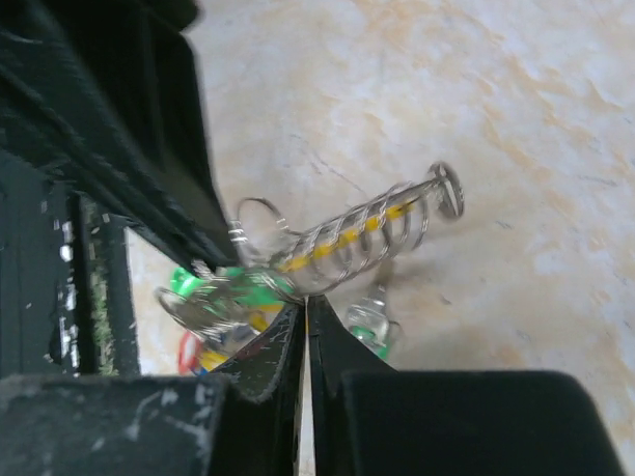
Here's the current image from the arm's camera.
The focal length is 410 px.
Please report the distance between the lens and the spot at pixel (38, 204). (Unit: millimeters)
292 mm
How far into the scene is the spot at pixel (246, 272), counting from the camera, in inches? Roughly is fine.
6 in
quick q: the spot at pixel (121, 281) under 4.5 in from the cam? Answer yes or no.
no
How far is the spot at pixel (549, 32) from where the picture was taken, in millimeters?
249 mm
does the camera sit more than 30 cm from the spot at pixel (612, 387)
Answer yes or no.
no
